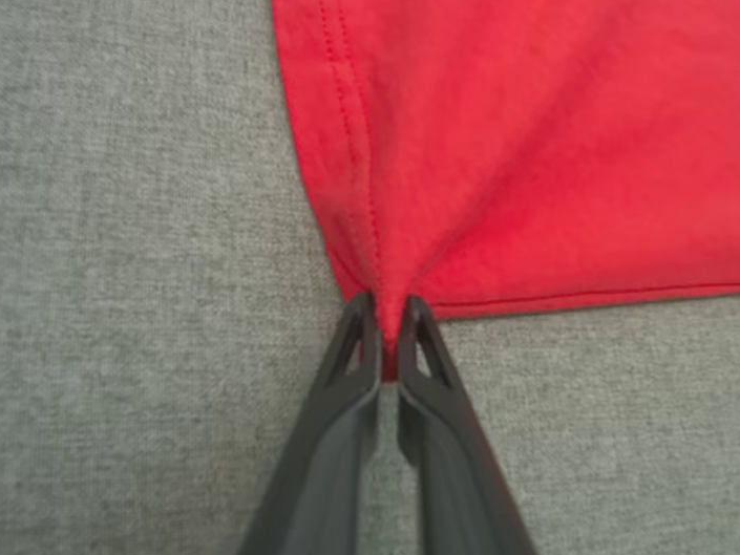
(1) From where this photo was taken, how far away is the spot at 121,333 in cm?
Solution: ~9 cm
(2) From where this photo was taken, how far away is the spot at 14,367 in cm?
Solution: ~9 cm
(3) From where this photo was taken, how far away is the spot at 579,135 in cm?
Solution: ~15 cm
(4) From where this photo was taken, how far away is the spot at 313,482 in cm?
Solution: ~6 cm
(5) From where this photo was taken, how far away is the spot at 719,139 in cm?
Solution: ~17 cm
